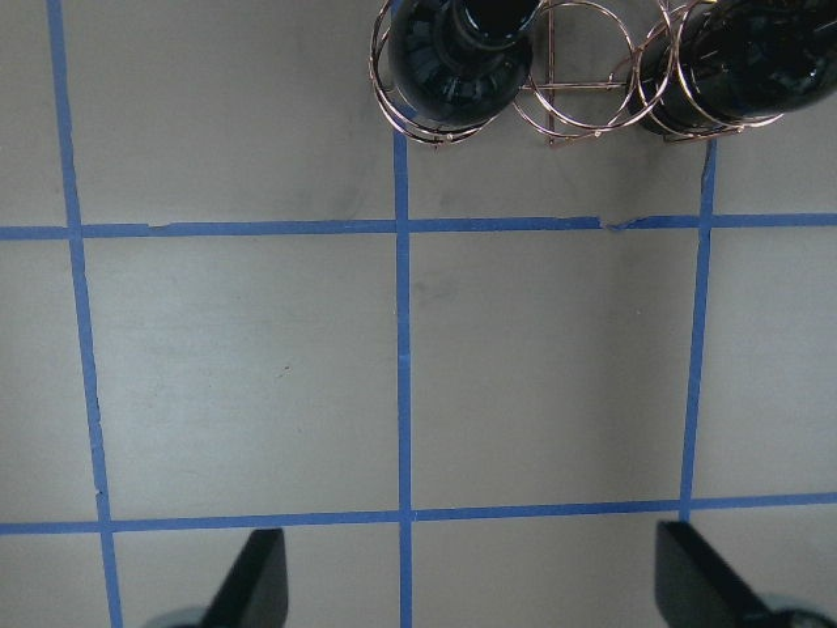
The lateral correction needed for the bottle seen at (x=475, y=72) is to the right.
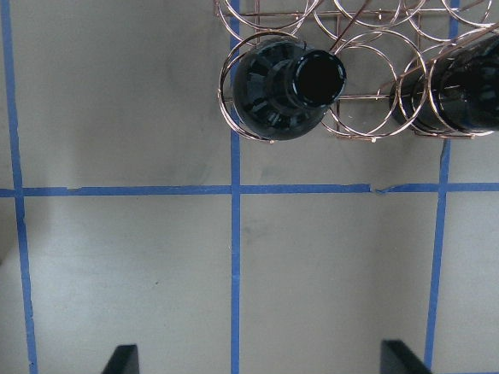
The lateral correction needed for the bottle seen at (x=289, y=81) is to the right.
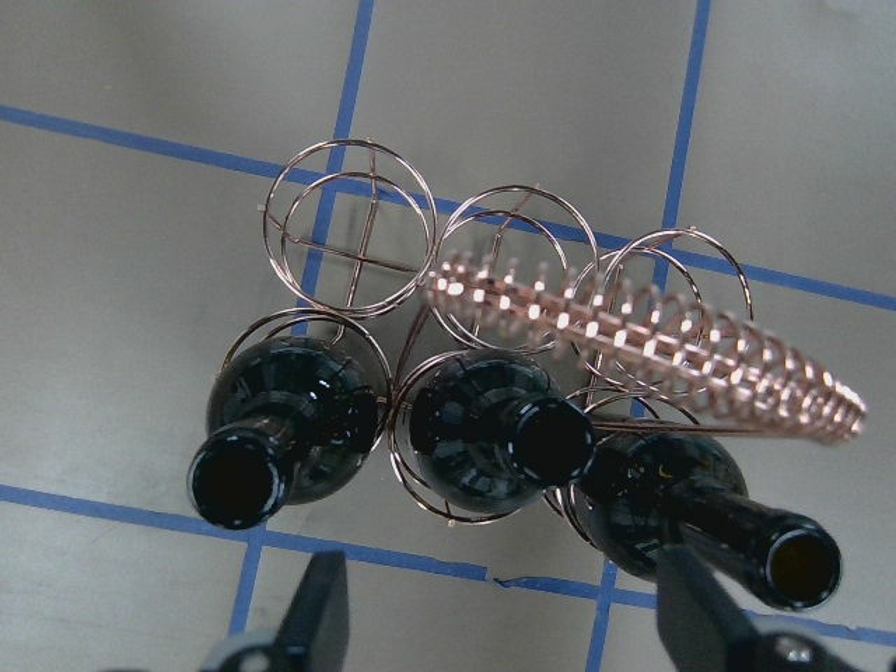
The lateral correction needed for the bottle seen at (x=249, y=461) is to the left.
